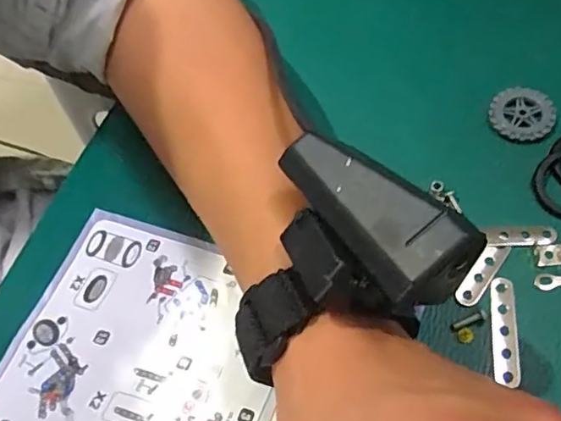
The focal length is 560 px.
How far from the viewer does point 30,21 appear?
0.28 meters

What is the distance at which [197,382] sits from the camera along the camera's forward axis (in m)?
0.24

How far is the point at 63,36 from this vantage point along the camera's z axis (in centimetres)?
28.7

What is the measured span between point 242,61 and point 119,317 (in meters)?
0.13

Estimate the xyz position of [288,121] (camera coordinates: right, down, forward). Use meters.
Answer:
(0.005, -0.037, 0.239)

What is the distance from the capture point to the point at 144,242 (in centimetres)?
28.3

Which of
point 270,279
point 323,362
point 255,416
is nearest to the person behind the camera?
point 323,362

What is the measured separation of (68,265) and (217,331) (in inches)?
3.26

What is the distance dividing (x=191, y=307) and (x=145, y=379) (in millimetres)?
36

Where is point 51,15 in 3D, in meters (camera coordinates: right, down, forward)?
(-0.099, -0.085, 0.273)

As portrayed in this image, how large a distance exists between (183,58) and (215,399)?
144 mm

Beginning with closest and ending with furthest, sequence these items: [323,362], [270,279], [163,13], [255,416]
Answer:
1. [323,362]
2. [270,279]
3. [255,416]
4. [163,13]

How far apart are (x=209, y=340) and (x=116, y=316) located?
4.6 centimetres

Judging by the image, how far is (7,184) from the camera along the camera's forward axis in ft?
1.46

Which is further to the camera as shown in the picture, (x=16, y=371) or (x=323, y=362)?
(x=16, y=371)

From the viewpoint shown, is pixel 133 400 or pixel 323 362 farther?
pixel 133 400

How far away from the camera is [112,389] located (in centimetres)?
24.7

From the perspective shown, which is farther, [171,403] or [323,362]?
[171,403]

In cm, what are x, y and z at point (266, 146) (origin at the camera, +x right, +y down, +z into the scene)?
(-0.4, -2.6, 23.2)

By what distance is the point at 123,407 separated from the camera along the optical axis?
24.1 cm

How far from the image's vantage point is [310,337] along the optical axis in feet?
0.61

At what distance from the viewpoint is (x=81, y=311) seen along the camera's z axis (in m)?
0.27

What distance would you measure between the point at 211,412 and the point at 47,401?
7.1cm
